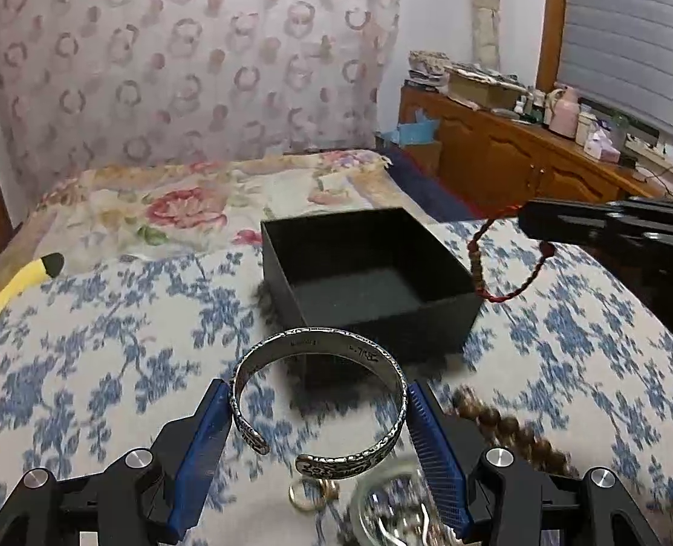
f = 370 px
Can you tell if the spot at pixel x=378, y=468 is more than 300 mm away from the camera?
Answer: No.
Where along the depth axis is the spot at pixel x=633, y=348, counting from the camera?
Answer: 281 mm.
Find the distance between the spot at pixel x=227, y=456 and the camera.
Answer: 188 mm.
